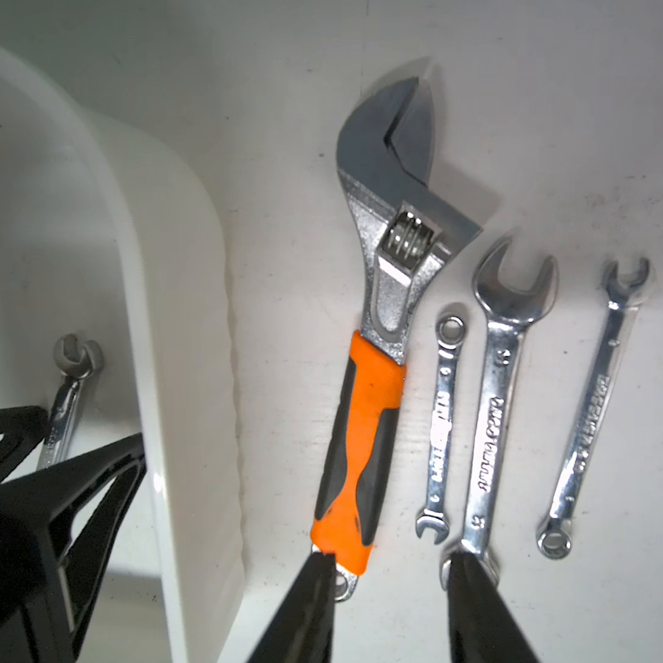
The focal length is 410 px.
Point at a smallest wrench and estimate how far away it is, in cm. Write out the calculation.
Pixel: (451, 327)
Endpoints: (432, 528), (450, 313)
Size in the image = sqrt((450 - 432)^2 + (528 - 313)^2) = 216 px
Physical size: about 9.0 cm
Depth = focal length * physical size / size in the image = 410 * 9.0 / 216 = 17.1 cm
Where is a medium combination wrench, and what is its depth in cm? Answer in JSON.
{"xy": [625, 289], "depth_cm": 14.6}
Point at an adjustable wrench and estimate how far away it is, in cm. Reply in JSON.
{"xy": [414, 231], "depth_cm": 13.9}
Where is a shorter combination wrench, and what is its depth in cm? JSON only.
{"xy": [78, 357], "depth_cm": 18.0}
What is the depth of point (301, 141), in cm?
14.7
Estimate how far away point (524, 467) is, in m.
0.17
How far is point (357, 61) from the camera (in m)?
0.14
